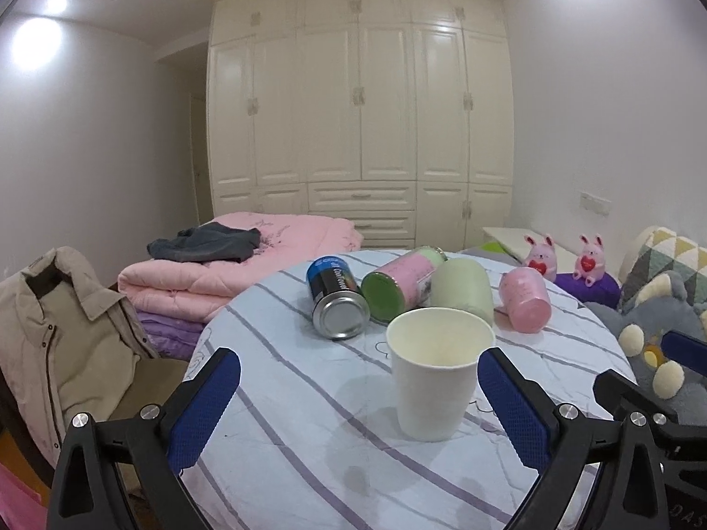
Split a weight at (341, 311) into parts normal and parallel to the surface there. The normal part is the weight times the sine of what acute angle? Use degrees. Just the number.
0
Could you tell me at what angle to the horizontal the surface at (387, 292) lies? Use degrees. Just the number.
87
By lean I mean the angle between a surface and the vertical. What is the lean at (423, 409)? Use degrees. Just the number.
6
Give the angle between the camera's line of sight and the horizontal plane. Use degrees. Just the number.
21
